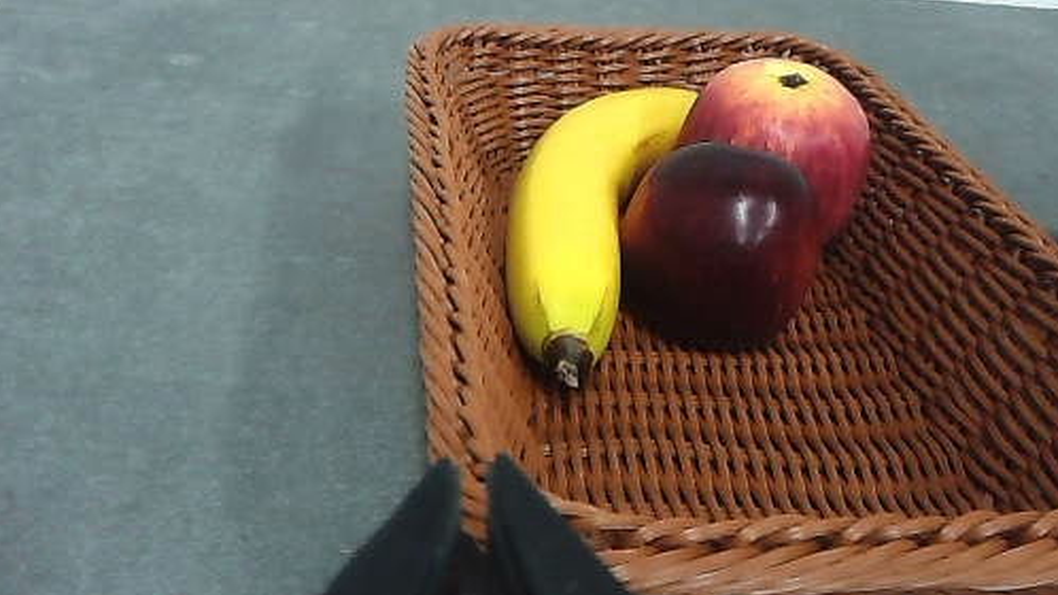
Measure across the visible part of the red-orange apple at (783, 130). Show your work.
Physical size ~ 6.7 cm
Edge pixels: (714, 78), (861, 190)
Apparent size = sqrt((861 - 714)**2 + (190 - 78)**2) = 185 px
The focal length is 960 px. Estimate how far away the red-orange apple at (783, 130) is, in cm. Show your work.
Depth = focal length * physical size / apparent size = 960 * 6.7 / 185 = 34.8 cm
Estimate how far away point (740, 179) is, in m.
0.31
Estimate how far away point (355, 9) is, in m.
0.62
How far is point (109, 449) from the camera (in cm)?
28.7
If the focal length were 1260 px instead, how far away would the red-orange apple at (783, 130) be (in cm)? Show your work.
Depth = focal length * physical size / apparent size = 1260 * 6.7 / 185 = 45.6 cm
